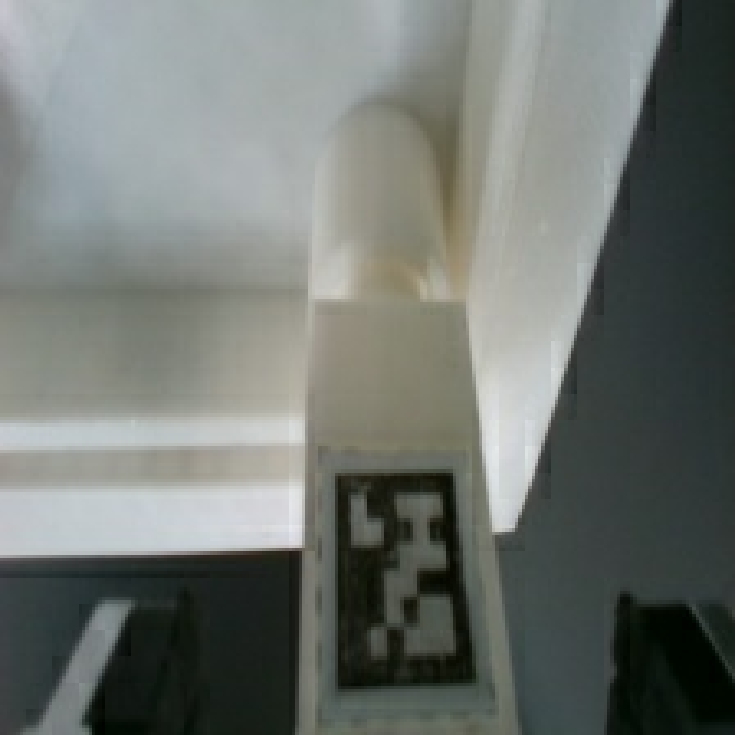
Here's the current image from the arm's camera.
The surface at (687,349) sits 17 cm from the camera.
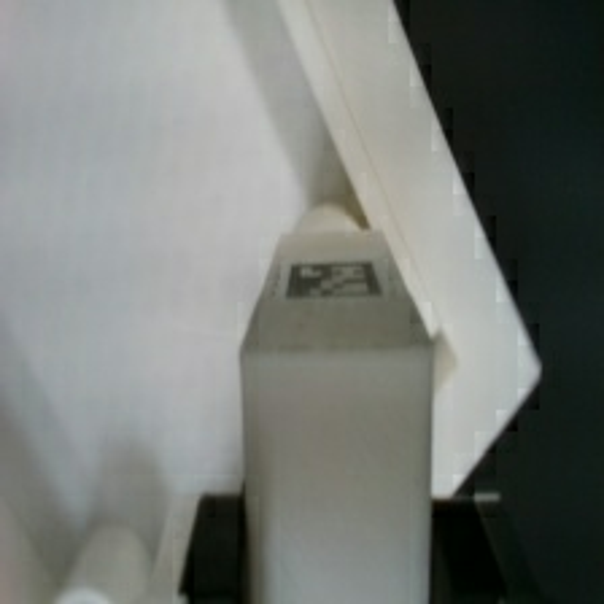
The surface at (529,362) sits 14 cm from the camera.
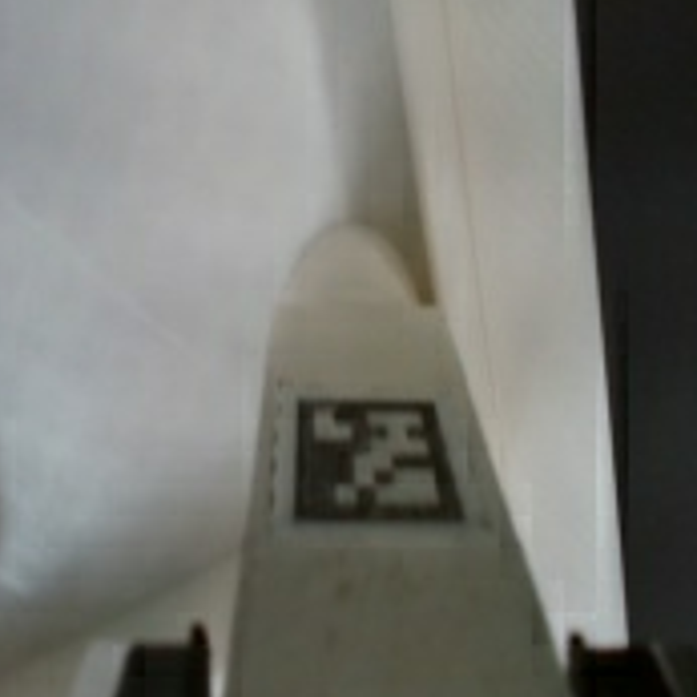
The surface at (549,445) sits 12 cm from the camera.
